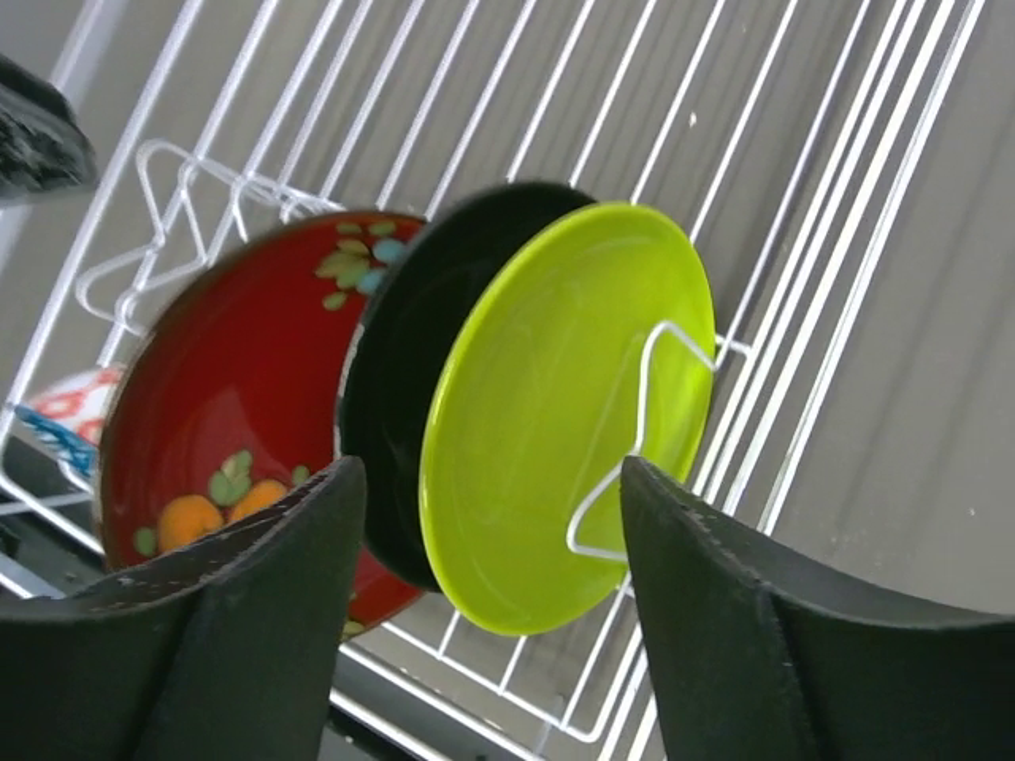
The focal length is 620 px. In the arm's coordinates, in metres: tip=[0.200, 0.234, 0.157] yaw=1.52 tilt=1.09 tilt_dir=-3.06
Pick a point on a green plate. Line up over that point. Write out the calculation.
Green plate: at (555, 413)
Where the gripper would land: (533, 481)
Gap right in the image ≈ 0.008 m
Gap up in the image ≈ 0.021 m
Image right, in the arm's axes = (cos(yaw), sin(yaw)) = (cos(1.52), sin(1.52)) = (0.051, 0.999)
Image up, in the arm's axes = (-sin(yaw), cos(yaw)) = (-0.999, 0.051)
Move = gap right · image right + gap up · image up = 0.008 · (0.051, 0.999) + 0.021 · (-0.999, 0.051) = (-0.021, 0.009) m
New position = tip + move = (0.200, 0.234) + (-0.021, 0.009) = (0.179, 0.243) m
Distance to move = √((-0.021)² + 0.009²) = 0.023 m
Lined up to begin with (within 0.02 m)? 0.023 ≥ 0.02, so no
